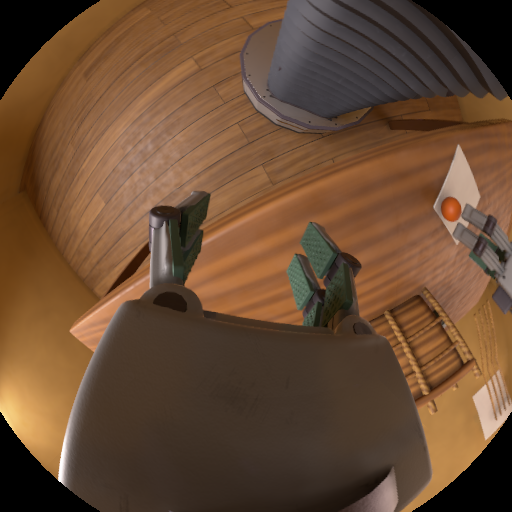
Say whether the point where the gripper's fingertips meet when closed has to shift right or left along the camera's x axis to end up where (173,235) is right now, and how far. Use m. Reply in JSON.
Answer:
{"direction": "left", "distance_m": 0.029}

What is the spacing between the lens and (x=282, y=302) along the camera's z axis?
28.0cm

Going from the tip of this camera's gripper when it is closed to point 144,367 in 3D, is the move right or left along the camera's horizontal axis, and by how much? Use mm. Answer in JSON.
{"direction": "left", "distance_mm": 16}

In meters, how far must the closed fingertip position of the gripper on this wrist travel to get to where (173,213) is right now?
0.065

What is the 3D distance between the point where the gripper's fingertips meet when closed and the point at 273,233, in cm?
9.1

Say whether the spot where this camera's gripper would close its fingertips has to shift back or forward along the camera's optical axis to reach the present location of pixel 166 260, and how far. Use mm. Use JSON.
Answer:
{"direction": "back", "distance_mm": 78}

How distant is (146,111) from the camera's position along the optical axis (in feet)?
2.077

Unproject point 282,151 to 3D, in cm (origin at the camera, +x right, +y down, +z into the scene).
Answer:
(13.7, -53.8, 81.6)

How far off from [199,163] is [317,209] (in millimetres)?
857

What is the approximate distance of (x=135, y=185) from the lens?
86.6cm

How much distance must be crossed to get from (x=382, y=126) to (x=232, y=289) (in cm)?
120.9

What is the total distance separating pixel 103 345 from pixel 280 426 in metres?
0.034

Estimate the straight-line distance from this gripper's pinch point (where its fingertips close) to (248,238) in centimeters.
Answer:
9.0

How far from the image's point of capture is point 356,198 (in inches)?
7.45

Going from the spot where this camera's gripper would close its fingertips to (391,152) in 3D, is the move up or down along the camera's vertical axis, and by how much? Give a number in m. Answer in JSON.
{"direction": "up", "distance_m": 0.122}

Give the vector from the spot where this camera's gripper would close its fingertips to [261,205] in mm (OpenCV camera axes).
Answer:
(9, -51, 77)

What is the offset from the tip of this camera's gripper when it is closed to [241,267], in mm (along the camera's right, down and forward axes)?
(-17, 24, 112)

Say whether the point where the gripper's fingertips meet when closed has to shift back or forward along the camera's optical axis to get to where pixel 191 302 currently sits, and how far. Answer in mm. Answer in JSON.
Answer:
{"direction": "back", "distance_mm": 89}

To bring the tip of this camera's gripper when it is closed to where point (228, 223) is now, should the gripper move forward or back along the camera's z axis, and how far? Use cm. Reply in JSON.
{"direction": "forward", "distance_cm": 8.6}

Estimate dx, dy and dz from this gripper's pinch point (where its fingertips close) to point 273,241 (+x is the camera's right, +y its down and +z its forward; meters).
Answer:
(0.024, -0.009, 0.091)
